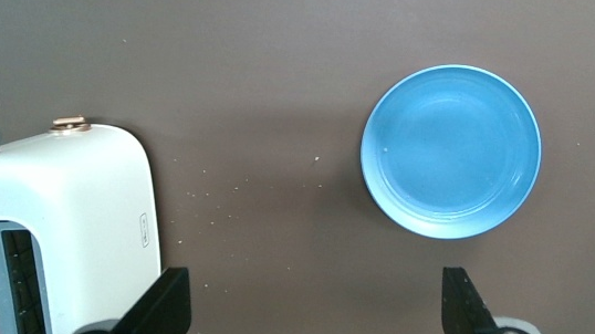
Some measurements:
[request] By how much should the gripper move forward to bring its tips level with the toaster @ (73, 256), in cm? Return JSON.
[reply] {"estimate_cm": 19.3}
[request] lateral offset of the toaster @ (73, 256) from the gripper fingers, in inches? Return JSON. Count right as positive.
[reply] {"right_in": -8.7}
